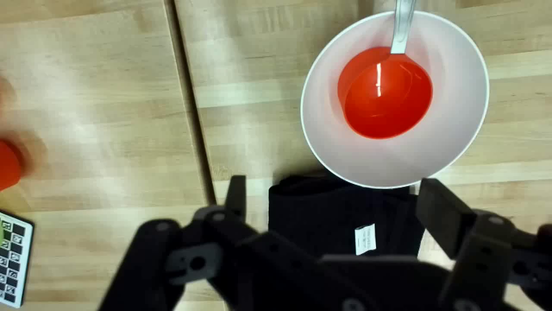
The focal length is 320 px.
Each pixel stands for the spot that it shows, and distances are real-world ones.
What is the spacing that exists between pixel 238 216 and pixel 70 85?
392 mm

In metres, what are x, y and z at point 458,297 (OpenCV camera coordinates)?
(0.041, 0.032, 0.072)

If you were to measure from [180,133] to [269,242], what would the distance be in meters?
0.353

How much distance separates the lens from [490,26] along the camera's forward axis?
343mm

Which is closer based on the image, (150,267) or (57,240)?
(150,267)

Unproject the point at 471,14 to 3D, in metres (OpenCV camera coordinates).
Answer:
(0.208, -0.152, 0.340)

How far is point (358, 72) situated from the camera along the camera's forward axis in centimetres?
31.9

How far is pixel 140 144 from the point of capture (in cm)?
43.0

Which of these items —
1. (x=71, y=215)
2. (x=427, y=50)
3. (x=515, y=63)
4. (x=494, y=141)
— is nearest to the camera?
(x=427, y=50)

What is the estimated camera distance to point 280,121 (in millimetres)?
404

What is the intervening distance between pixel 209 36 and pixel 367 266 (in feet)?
1.124

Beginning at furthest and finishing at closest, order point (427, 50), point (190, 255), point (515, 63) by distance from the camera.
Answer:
point (515, 63)
point (427, 50)
point (190, 255)

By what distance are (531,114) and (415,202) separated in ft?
0.551

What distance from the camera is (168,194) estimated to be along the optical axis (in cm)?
45.8

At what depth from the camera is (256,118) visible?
40.4 centimetres

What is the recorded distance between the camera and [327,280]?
3.02 inches

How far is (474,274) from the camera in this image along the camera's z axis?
0.268 ft

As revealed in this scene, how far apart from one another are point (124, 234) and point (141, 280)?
462 mm

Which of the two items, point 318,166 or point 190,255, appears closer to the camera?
point 190,255

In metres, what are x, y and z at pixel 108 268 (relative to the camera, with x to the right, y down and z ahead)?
(-0.277, 0.185, 0.521)

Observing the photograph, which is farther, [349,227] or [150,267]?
[349,227]

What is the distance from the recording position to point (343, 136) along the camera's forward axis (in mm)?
382

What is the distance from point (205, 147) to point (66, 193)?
0.231m
